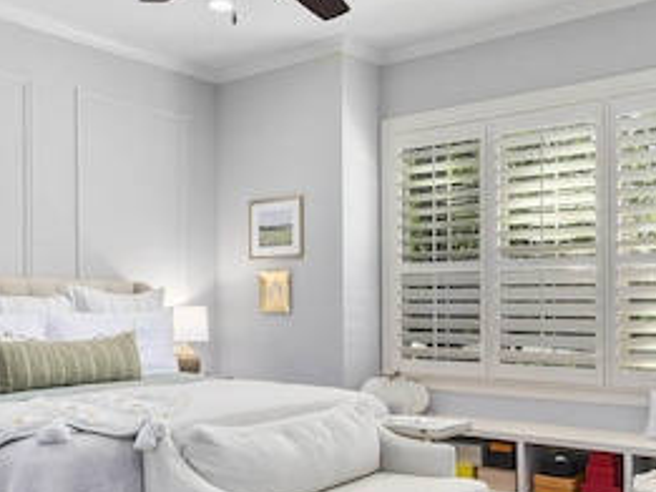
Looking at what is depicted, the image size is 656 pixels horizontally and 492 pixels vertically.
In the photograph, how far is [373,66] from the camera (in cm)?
562

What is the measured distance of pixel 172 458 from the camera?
2.45 m

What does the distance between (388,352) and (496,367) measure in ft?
2.87

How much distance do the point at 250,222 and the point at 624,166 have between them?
2763mm

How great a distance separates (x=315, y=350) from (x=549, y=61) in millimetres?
2477

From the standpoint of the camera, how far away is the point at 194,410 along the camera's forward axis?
2828 millimetres

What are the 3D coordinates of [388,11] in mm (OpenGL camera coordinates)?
(391, 1444, -4862)

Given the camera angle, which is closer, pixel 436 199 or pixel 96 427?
pixel 96 427

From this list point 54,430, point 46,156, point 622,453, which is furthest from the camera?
point 46,156

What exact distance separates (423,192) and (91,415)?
10.5ft

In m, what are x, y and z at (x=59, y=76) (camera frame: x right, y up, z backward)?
(-1.72, 1.07, -5.14)

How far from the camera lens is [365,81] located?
5.54 m

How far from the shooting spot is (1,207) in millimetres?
4799

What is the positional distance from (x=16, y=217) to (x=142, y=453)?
2823 millimetres

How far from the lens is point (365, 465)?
303 cm

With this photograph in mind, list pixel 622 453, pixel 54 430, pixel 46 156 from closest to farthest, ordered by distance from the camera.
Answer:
pixel 54 430
pixel 622 453
pixel 46 156

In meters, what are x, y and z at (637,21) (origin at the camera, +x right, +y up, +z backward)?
(1.81, 1.30, -4.45)

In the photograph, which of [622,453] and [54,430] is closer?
[54,430]

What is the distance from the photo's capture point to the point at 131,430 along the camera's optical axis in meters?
2.51

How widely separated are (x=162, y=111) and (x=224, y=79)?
2.03 feet

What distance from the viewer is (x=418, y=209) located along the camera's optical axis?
17.5 feet

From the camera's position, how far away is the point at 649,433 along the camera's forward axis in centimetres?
398

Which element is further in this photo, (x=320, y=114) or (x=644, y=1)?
(x=320, y=114)
